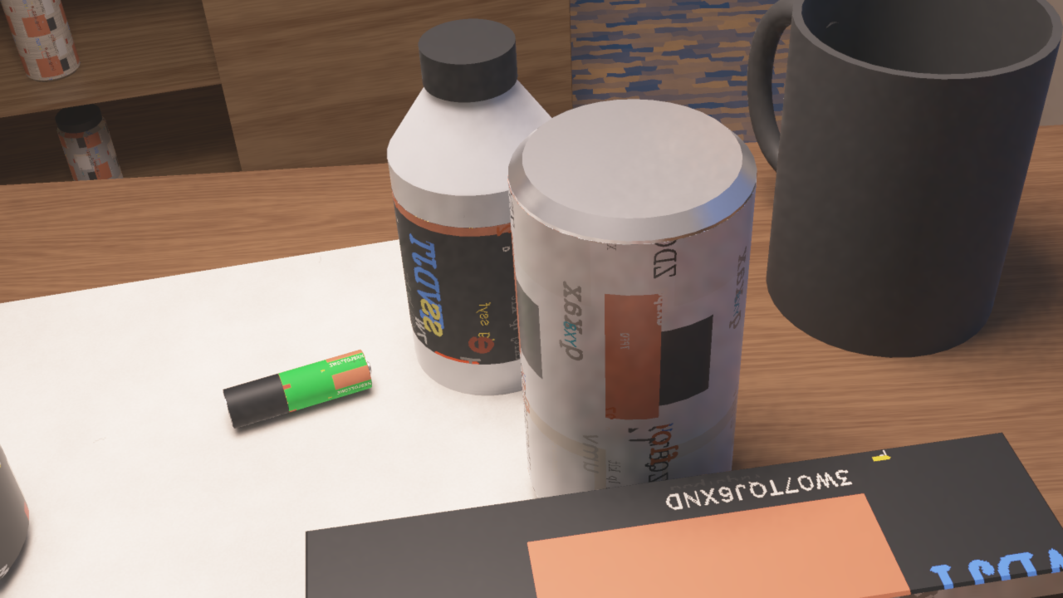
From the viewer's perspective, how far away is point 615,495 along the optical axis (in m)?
0.334

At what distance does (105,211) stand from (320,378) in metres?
0.174

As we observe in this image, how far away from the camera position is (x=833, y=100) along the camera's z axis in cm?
38.4

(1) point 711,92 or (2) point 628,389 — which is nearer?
(2) point 628,389

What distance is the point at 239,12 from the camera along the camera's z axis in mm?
1410

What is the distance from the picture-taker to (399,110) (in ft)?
5.049

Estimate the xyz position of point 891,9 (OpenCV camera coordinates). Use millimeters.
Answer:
(131, -105, 436)

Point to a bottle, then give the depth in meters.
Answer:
[462, 205], 0.373 meters

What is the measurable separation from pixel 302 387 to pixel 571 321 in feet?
0.443

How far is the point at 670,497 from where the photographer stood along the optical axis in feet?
1.090

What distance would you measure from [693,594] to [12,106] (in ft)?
4.423

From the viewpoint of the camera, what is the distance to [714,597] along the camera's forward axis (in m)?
0.306

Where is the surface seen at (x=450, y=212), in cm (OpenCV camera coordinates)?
(-2.5, -2.7, 37.6)

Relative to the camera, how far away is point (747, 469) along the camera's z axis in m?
0.339

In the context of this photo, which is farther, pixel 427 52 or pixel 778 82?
pixel 778 82

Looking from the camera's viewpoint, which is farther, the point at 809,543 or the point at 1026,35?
the point at 1026,35

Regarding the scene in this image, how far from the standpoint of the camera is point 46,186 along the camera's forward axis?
0.547m

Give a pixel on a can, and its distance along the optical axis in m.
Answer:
[629, 292], 0.305 m

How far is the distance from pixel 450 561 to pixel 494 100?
14.1cm
